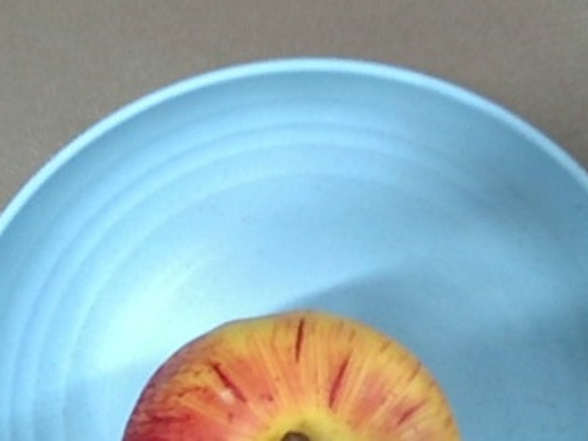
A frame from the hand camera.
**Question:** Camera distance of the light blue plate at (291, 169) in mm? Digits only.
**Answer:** 215

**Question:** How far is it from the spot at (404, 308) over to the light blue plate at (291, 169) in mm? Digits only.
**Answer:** 51

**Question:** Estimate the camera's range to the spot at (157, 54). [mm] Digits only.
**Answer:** 224

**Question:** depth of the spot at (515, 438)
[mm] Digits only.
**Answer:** 214

